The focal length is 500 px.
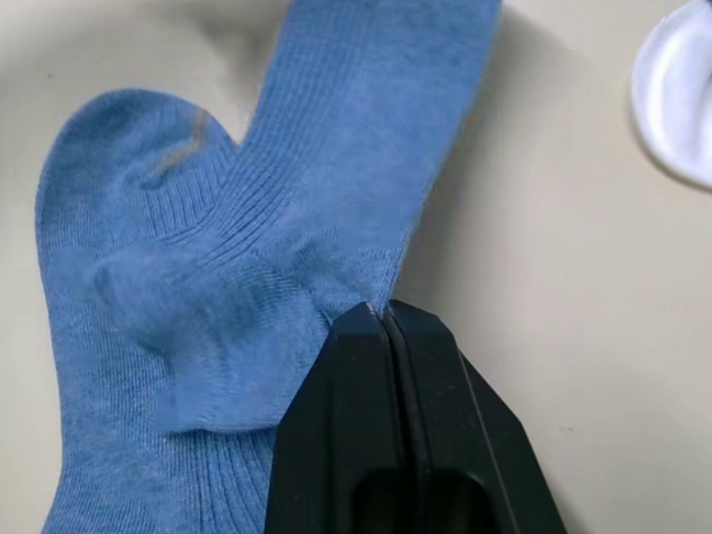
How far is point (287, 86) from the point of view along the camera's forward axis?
14.6 cm

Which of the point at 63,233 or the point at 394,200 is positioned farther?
the point at 63,233

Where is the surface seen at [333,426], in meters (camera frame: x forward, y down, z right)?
(0.061, 0.020, -0.003)

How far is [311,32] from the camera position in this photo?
15.1 cm

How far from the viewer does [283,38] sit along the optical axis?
153mm

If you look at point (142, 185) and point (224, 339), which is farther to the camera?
point (142, 185)

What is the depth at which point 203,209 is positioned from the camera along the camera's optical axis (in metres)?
0.15

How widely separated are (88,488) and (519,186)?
0.484 feet

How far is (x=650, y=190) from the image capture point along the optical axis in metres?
0.16

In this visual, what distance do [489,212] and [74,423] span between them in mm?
132

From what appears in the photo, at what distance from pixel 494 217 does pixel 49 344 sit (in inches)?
5.80

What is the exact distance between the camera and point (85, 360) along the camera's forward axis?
0.14 meters

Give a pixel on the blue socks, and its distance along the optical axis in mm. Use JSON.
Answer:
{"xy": [313, 217], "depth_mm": 118}

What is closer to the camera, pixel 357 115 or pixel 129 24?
pixel 357 115

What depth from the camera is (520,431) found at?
64 mm

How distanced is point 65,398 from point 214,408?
0.05 m

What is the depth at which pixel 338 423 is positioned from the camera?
0.202ft

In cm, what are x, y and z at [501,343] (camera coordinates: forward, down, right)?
(13.4, 2.0, 3.8)
